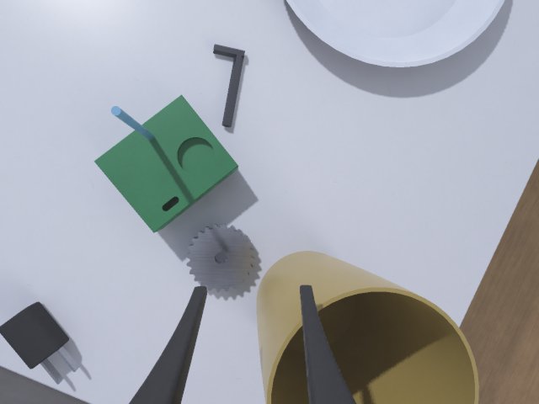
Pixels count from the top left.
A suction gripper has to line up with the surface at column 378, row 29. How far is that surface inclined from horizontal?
0 deg
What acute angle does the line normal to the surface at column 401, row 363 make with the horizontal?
2 deg
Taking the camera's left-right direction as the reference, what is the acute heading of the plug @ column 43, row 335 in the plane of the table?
53 deg
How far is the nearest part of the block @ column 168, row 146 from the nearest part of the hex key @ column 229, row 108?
1.1 cm
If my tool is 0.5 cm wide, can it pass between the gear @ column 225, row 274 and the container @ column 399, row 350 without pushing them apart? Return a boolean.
true
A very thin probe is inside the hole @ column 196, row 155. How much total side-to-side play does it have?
2.4 cm
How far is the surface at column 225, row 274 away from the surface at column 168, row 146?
9.5 cm
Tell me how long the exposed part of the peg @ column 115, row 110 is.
7.0 cm
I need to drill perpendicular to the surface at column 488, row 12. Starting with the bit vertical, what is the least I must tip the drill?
47 deg
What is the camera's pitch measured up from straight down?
6 deg
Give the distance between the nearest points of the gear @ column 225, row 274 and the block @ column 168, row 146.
1.8 cm
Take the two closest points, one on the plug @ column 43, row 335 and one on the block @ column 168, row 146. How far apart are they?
9.3 cm
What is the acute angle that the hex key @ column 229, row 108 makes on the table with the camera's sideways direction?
80 deg
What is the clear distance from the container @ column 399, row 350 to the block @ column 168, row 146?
6.8 cm
